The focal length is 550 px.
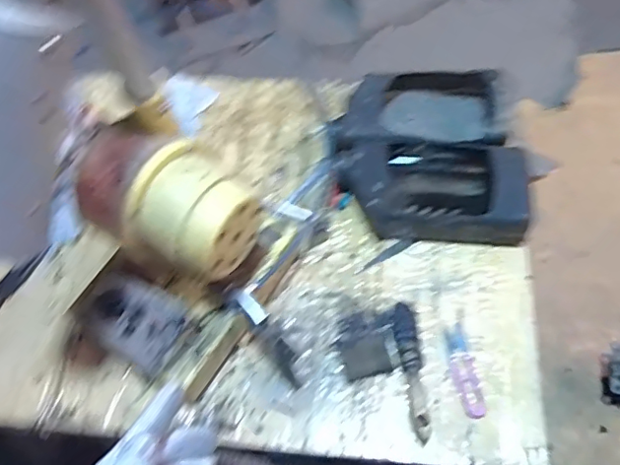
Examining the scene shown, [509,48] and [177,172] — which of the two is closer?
[177,172]

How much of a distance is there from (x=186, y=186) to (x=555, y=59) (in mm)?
1244

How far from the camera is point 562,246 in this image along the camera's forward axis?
3.886 ft

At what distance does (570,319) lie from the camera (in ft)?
3.540

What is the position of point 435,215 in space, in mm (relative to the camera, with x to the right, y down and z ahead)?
(149, -21, 655)

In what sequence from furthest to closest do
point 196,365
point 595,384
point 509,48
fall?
point 509,48 → point 595,384 → point 196,365

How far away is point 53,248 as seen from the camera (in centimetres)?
68.7

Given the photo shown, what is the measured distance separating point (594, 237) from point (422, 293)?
71.9cm

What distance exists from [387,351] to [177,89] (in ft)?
1.605

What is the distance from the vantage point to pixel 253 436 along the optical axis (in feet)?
1.873

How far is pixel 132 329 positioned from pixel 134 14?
3.679 feet

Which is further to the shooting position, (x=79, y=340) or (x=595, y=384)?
(x=595, y=384)

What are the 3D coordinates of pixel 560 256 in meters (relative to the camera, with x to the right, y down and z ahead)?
(0.531, 0.051, 1.166)

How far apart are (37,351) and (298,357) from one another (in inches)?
11.92

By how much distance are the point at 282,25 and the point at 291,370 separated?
3.872ft

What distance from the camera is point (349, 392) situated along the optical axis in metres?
0.583

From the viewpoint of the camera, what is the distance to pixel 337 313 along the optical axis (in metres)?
0.627

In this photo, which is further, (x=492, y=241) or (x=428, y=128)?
(x=428, y=128)

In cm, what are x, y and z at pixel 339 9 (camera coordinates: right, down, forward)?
(8.4, -63.8, 157.2)

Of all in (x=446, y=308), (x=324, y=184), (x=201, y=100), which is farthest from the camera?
(x=201, y=100)

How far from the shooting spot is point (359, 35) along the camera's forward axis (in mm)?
1527

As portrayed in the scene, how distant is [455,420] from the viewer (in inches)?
21.94

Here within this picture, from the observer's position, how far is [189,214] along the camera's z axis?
0.470m
